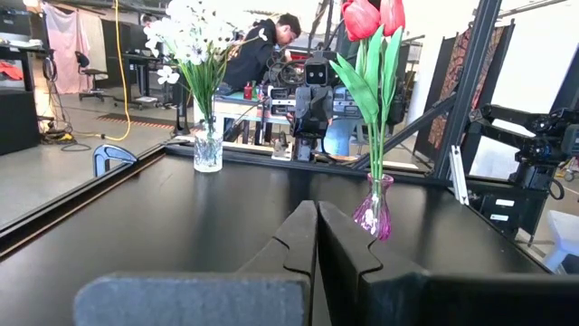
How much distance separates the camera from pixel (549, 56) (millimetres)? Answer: 2165 mm.
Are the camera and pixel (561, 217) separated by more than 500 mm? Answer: Yes.
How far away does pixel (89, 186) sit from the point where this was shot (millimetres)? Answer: 498 mm.
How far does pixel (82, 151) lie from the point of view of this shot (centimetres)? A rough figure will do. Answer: 327 cm.
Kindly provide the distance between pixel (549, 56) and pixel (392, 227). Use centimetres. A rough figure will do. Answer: 258 cm.
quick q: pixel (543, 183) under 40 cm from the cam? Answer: No.
